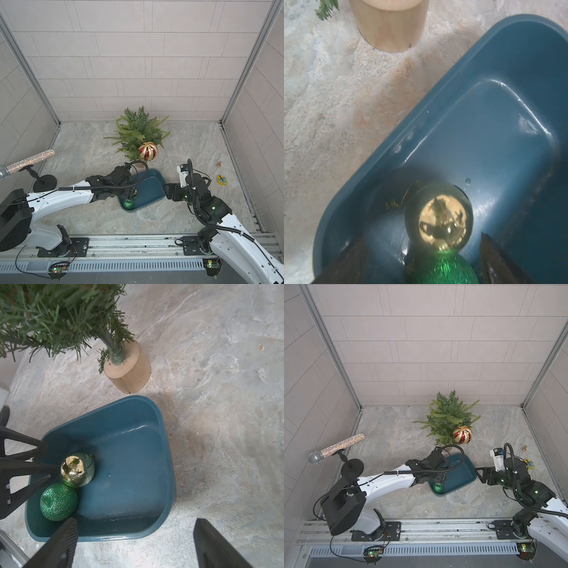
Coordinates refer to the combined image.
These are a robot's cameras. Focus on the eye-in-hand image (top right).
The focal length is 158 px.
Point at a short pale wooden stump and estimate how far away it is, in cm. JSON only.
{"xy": [390, 24], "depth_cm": 13.4}
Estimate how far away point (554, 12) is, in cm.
20.1
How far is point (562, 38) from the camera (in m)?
0.134
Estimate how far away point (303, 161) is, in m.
0.150
